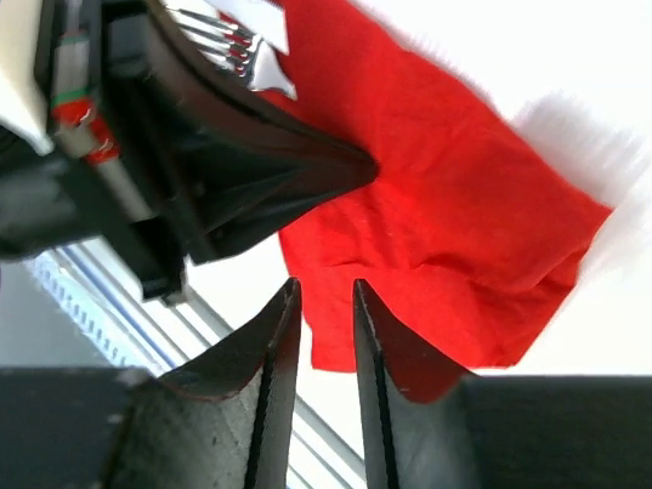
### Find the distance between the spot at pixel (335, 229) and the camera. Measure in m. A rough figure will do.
0.23 m.

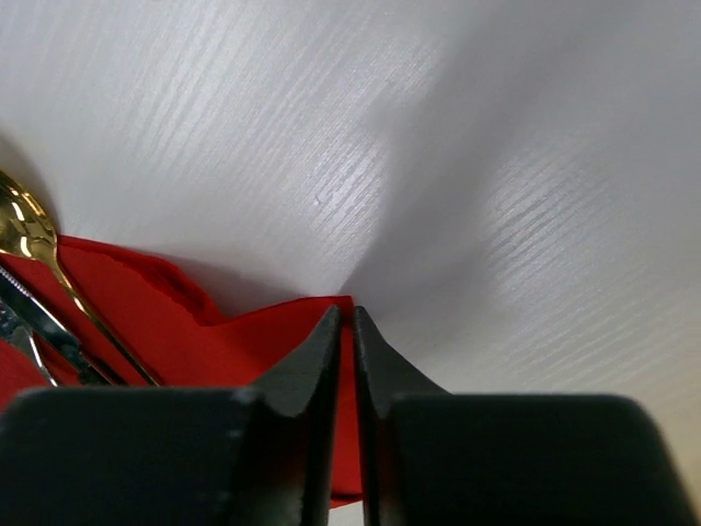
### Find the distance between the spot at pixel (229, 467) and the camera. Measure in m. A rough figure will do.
0.04 m.

